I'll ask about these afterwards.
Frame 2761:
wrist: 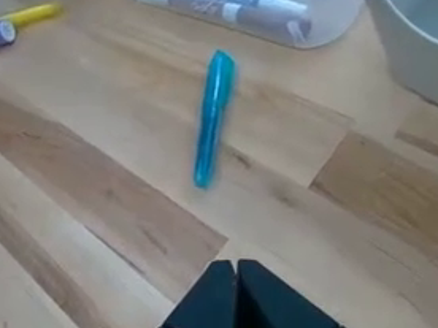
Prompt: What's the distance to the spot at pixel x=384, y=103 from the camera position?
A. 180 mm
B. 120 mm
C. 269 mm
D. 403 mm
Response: C

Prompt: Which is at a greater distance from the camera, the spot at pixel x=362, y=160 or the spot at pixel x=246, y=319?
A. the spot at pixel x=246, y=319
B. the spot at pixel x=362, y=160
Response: B

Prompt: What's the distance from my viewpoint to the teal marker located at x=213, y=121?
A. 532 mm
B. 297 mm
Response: B

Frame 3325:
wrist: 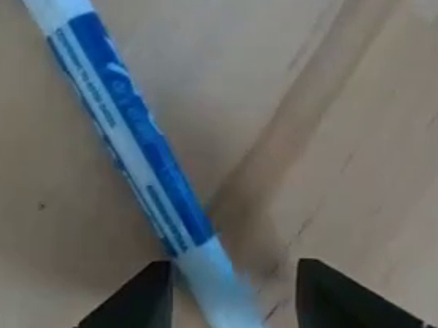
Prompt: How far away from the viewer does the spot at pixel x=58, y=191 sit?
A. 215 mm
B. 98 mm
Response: B

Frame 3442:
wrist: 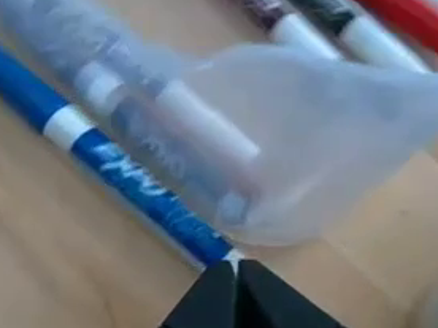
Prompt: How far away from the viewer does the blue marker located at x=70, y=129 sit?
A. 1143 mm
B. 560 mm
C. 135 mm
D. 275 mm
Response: C

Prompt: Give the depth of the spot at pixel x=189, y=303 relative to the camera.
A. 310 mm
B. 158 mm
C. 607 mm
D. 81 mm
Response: D

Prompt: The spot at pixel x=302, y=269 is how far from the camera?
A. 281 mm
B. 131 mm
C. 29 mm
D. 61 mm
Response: B

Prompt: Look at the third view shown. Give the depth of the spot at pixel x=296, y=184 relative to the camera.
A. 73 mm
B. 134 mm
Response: B

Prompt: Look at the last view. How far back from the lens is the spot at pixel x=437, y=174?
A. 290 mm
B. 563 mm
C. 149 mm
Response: C

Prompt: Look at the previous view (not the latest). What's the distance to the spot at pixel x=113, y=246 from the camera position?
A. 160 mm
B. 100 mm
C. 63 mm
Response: B

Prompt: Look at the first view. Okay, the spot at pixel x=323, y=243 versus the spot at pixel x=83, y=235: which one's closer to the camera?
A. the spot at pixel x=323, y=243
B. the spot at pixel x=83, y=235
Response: A

